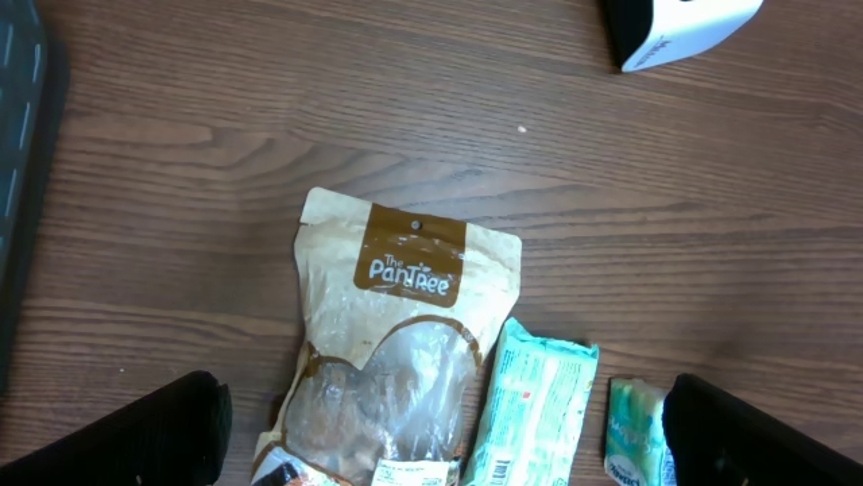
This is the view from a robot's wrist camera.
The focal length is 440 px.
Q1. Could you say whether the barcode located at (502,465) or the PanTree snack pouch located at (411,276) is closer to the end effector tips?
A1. PanTree snack pouch

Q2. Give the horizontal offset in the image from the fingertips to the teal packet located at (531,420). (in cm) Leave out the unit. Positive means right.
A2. 7

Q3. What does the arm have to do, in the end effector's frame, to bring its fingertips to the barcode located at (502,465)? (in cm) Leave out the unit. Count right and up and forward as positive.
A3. 5, -20, 13

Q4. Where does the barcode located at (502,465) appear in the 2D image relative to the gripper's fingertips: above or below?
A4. Below

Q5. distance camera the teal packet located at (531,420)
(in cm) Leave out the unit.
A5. 31

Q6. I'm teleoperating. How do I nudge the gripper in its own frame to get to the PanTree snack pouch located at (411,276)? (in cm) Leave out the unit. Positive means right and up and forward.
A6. -1, -7, 18

